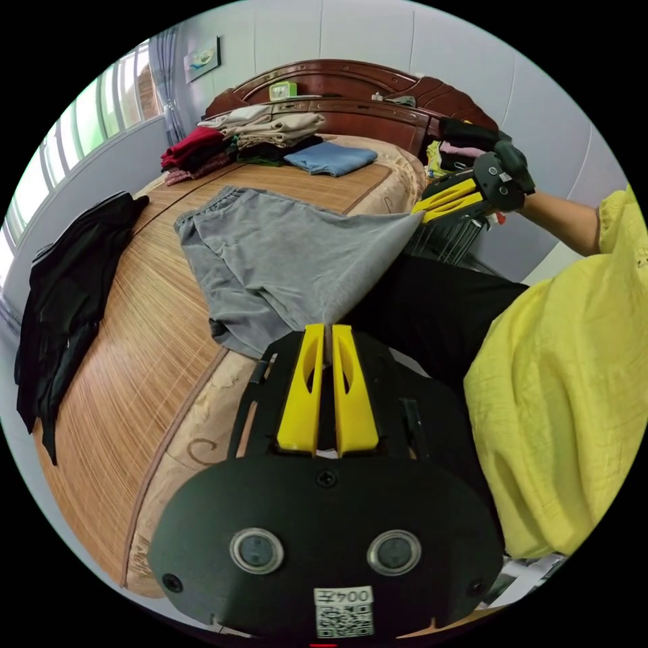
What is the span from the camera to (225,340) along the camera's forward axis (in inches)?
10.90

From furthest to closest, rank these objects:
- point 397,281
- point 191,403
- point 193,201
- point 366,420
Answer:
1. point 193,201
2. point 397,281
3. point 191,403
4. point 366,420

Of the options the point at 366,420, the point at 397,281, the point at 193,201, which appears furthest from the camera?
the point at 193,201

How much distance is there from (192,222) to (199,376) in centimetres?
44.6

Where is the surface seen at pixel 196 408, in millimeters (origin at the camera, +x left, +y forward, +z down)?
(193, 231, 115)

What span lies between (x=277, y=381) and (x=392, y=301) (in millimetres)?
283

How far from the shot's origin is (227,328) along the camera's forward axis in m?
0.282

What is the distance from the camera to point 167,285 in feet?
1.100

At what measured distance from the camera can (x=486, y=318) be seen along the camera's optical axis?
8.78 inches

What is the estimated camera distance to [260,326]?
0.937 feet

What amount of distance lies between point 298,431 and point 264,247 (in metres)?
0.383

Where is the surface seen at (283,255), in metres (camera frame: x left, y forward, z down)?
(0.085, 0.352, -0.147)

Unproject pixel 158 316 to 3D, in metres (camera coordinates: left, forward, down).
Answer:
(0.343, 0.299, -0.029)

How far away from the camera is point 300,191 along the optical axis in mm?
505

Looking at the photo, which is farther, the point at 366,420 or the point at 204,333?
the point at 204,333

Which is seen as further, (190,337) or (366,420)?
(190,337)

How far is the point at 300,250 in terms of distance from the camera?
1.178ft

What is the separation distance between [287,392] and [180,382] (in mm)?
278

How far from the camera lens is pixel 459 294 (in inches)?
10.24

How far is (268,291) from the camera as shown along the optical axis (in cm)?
30.3

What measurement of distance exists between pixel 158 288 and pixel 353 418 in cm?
49.8

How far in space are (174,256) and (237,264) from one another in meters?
0.236

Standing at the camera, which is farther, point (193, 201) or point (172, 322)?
point (193, 201)
